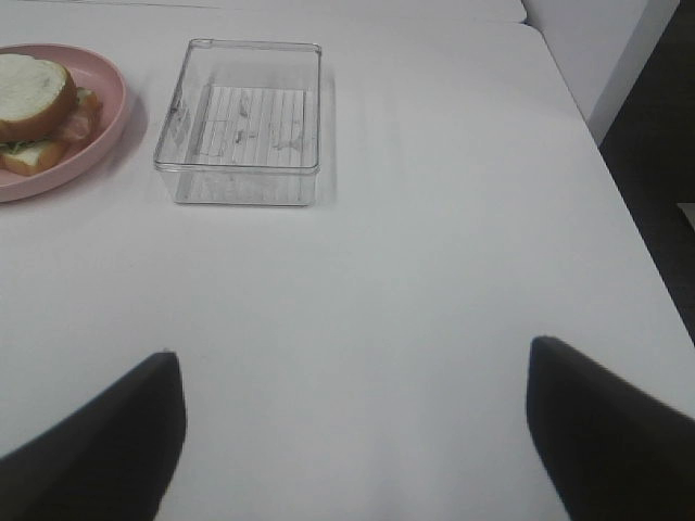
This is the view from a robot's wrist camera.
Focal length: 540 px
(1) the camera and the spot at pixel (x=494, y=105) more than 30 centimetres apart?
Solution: yes
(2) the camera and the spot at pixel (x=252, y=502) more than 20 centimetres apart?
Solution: yes
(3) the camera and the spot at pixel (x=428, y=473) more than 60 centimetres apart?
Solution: no
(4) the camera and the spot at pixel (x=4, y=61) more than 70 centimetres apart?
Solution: no
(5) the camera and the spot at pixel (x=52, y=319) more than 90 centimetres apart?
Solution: no
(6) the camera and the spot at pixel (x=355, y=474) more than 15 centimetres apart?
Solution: yes
